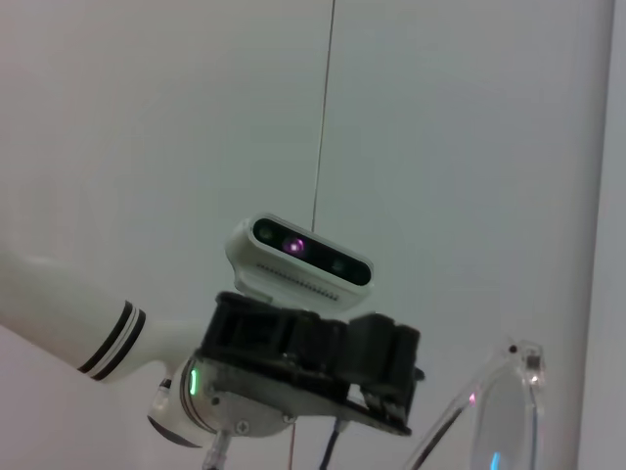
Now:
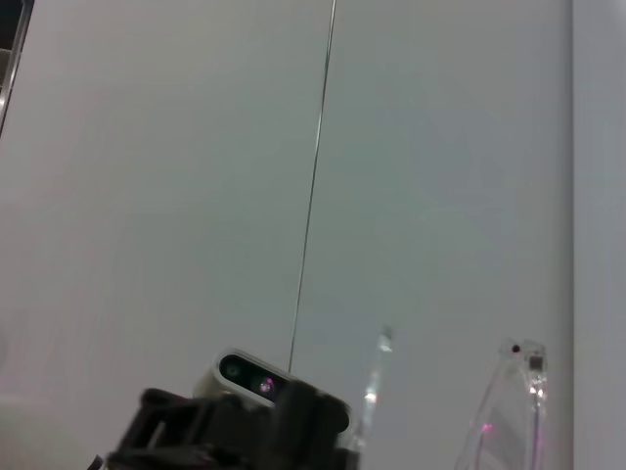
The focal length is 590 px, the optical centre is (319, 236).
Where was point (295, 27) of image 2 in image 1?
out of view
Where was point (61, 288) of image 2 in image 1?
[81, 149]
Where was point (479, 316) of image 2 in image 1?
[502, 167]
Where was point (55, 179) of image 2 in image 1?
[60, 34]
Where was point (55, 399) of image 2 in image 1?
[90, 255]
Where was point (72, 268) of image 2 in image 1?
[90, 128]
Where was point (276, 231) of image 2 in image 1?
[293, 84]
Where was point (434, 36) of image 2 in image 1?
out of view
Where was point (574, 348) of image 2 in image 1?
[597, 195]
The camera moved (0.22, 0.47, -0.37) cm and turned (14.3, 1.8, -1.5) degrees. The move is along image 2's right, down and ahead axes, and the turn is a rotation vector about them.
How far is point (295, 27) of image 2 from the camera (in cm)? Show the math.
Match in image 1: out of view, so can't triangulate
Depth ~ 73.0 cm
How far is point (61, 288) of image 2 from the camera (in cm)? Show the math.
Match in image 1: (81, 149)
Lens distortion: small
With the camera's turn undone = (81, 149) rotated by (-14.3, -1.8, 1.5) degrees = (61, 290)
Disparity in y = 290 - 288 = 2 px, too small to triangulate
Depth ~ 64.7 cm
